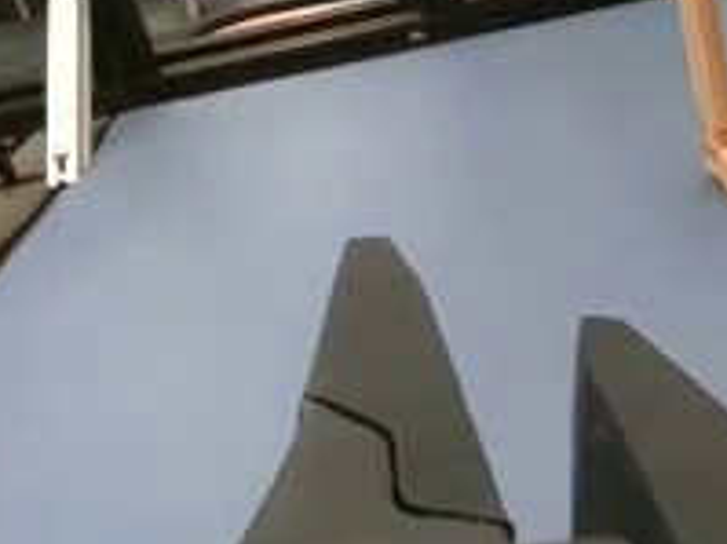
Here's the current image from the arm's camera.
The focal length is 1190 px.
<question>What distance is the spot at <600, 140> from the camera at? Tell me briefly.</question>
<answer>The depth at the spot at <600, 140> is 0.584 m.</answer>
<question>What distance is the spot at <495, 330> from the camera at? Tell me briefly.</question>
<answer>The depth at the spot at <495, 330> is 0.464 m.</answer>
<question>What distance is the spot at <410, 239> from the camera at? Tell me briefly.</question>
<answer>The depth at the spot at <410, 239> is 0.556 m.</answer>
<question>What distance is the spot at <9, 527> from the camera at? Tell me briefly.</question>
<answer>The depth at the spot at <9, 527> is 0.446 m.</answer>
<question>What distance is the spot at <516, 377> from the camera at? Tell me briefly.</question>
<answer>The depth at the spot at <516, 377> is 0.431 m.</answer>
